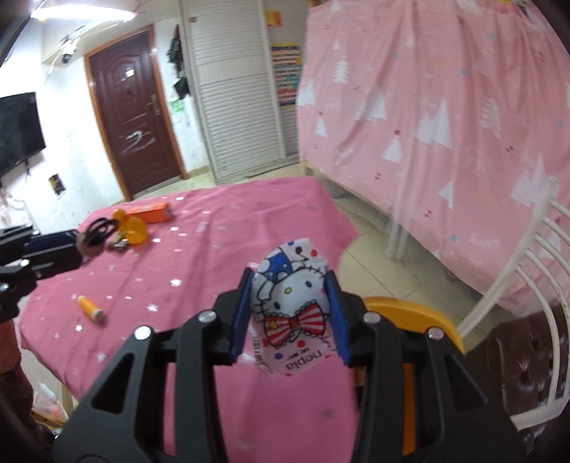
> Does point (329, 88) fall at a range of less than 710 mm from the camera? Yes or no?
no
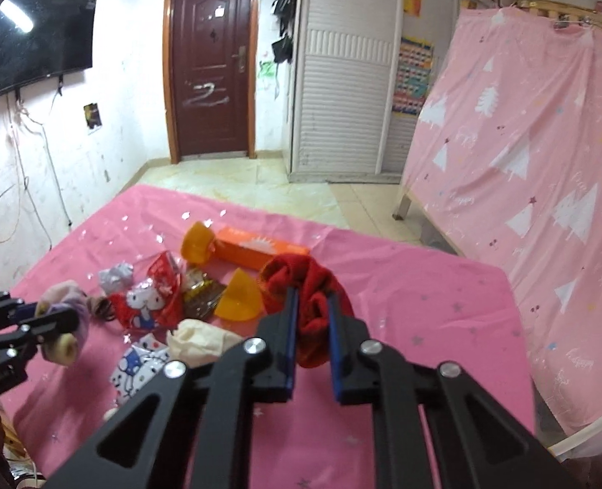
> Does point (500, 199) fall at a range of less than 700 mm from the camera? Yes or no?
no
